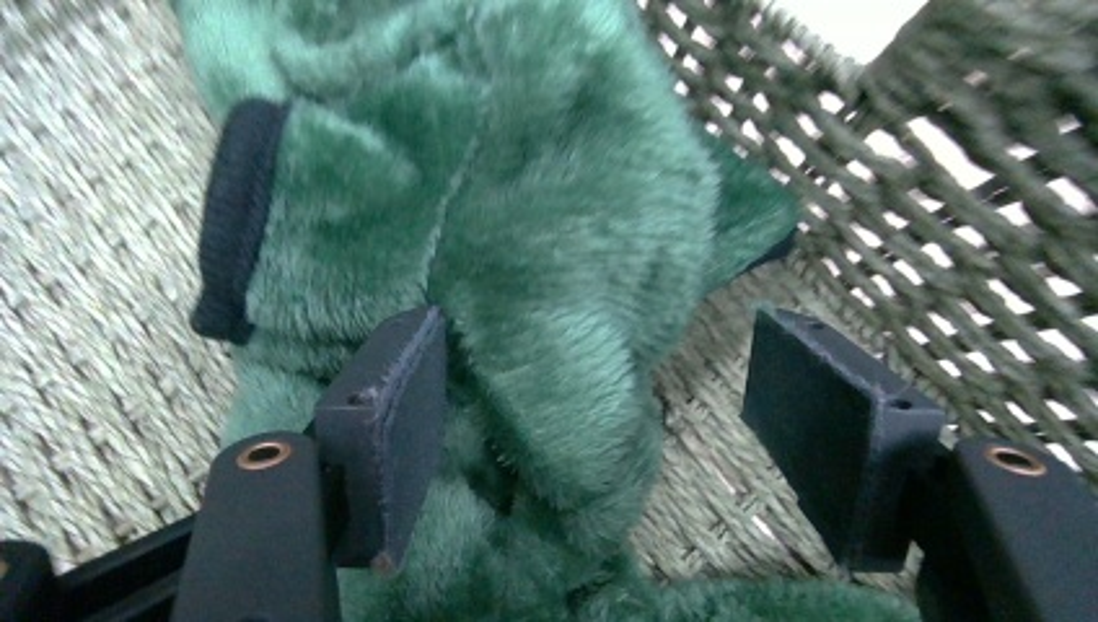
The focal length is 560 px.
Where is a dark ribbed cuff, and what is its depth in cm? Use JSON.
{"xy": [242, 174], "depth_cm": 10.6}
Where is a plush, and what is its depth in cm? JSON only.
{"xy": [467, 167], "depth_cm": 10.9}
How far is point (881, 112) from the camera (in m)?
0.111
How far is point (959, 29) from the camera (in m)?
0.088
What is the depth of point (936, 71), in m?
0.095
